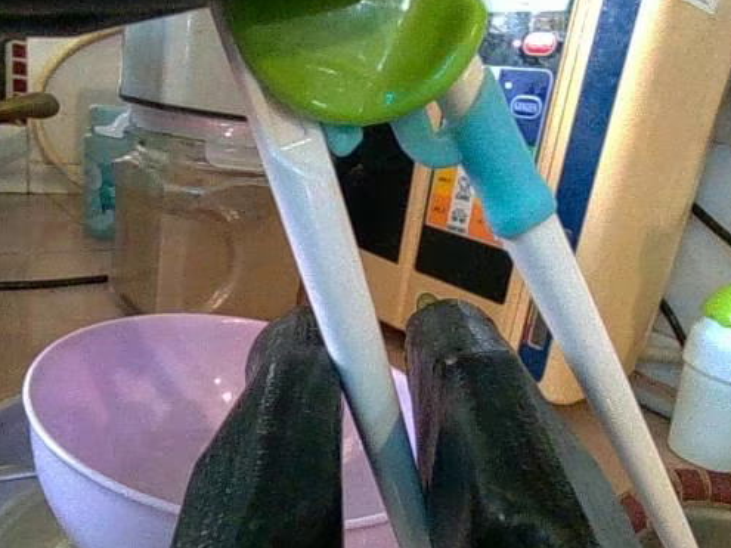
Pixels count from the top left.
Of the two, the green hinge near 350,34 and the purple bowl near 138,383, the farther is the purple bowl.
The spot at 705,364 lies at roughly 0.335 m from the camera.
The estimated distance from the green hinge near 350,34 to the purple bowl near 138,383 is 0.203 m.
